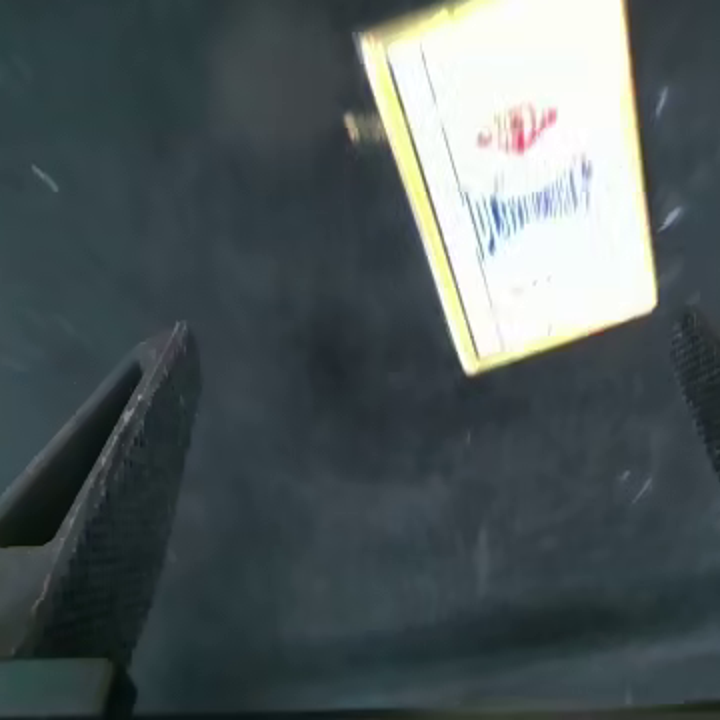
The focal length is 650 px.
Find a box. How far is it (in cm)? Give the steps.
Location: (527, 171)
Edge pixels: (411, 204), (639, 137)
Size in the image = sqrt((639 - 411)**2 + (204 - 137)**2) = 238 px
Physical size ~ 6.1 cm
Depth = focal length * physical size / size in the image = 650 * 6.1 / 238 = 16.7 cm
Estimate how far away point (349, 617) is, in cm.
26.5
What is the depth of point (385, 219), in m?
0.185
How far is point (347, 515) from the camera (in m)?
0.236
